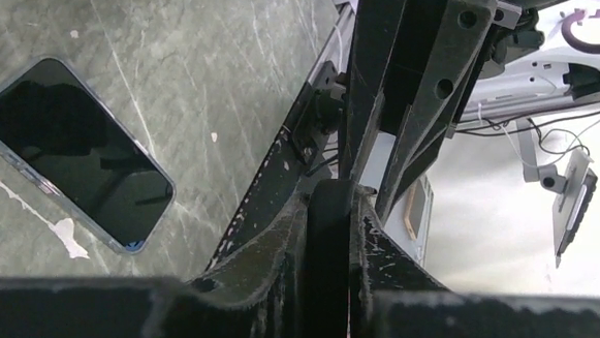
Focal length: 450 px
Q: What is the Euclidean distance from the gripper fingertips to the phone case located at <45, 186>, in inches?
A: It's 9.6 in.
